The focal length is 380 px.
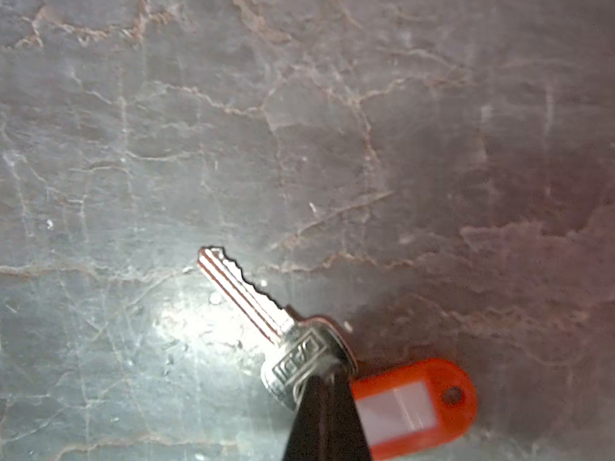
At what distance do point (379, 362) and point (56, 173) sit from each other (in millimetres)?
105

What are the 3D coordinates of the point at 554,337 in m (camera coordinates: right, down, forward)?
(0.065, 0.026, 0.102)

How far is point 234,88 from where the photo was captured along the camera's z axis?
0.100 m

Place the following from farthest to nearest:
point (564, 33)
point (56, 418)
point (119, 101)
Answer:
point (56, 418), point (119, 101), point (564, 33)

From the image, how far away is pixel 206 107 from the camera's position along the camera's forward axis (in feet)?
0.336

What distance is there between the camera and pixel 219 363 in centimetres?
11.7

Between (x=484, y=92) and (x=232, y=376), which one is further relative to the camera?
(x=232, y=376)

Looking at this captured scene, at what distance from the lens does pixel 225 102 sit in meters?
0.101

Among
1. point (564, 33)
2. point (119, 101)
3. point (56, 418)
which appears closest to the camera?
point (564, 33)

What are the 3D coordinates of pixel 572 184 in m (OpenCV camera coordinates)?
(0.066, -0.011, 0.093)

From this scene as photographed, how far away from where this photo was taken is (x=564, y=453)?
10.8 cm

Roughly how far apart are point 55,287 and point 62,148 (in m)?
0.040

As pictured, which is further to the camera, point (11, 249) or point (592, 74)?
point (11, 249)

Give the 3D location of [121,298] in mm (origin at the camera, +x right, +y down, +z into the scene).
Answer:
(-55, 18, 118)

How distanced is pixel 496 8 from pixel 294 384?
10.8cm

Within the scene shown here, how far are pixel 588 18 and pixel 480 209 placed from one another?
1.96 inches

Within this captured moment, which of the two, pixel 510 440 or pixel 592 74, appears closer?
pixel 592 74

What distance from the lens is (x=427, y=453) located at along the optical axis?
0.373ft

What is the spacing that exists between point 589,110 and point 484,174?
0.093ft

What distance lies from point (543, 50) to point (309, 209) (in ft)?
0.227

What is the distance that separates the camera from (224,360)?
0.117 metres

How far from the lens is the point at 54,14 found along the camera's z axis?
103 mm

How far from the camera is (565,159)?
0.301 feet
